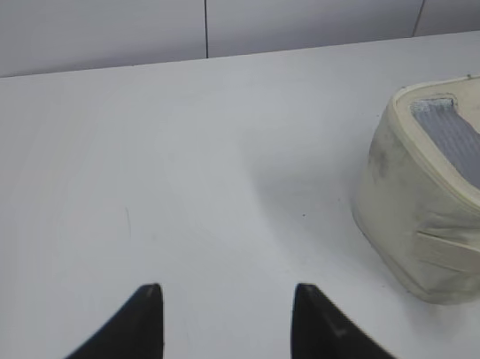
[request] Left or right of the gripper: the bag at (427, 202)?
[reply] right
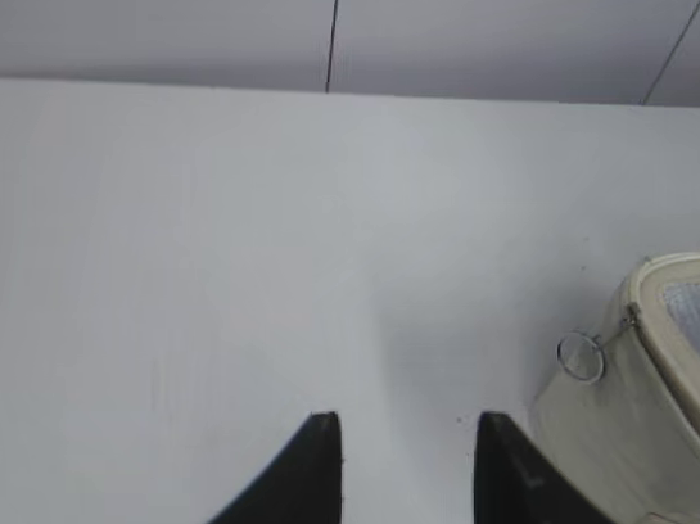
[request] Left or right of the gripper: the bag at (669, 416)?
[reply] right
